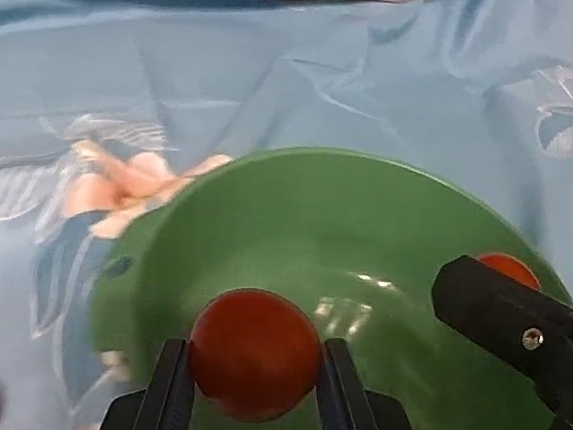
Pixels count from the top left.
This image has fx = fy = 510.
1. Judging by the image, how wide do you think the red tomato at [252, 356] is in inches?
1.2
2. Hey, which is nearer the camera, the green bowl at [346, 224] or the blue floral cloth at [97, 82]?
green bowl
3. At what distance from the camera does the red tomato at [252, 356] appear in inches?
4.3
